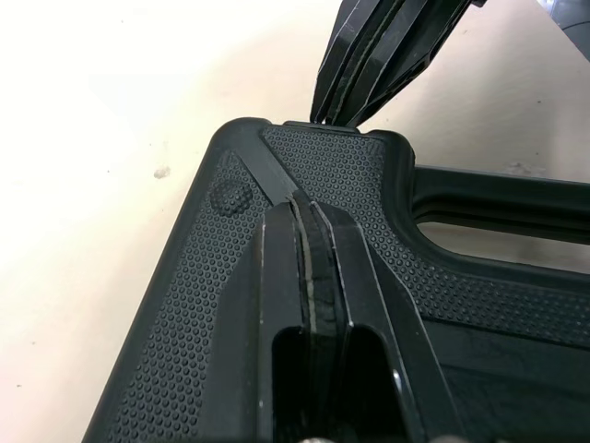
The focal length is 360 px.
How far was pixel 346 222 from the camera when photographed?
0.08 metres

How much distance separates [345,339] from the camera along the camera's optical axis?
57mm

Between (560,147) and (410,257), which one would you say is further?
(560,147)

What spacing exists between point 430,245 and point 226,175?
0.216ft

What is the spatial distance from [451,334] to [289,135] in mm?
78

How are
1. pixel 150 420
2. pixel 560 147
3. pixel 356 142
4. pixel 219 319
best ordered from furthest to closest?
1. pixel 560 147
2. pixel 356 142
3. pixel 150 420
4. pixel 219 319

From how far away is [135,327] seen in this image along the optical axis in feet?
0.32

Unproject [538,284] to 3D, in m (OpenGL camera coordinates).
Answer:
(0.059, -0.016, -0.087)

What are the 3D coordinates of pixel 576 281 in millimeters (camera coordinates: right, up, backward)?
(68, -15, -87)

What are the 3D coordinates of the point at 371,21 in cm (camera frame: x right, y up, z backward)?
(2.3, 6.1, -11.1)

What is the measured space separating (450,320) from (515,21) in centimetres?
23.0

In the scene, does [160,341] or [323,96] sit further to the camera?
[323,96]

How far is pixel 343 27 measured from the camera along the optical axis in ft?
0.38

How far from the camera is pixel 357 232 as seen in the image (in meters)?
0.07

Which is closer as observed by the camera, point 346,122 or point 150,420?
point 150,420

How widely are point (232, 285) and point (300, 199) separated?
3.2 cm

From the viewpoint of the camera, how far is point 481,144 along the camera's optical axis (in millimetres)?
179

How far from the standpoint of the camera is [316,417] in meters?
0.06

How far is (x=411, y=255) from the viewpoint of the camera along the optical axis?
3.78 inches

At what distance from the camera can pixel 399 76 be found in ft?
0.39

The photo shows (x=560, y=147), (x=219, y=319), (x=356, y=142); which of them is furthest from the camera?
(x=560, y=147)

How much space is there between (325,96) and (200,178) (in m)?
0.05
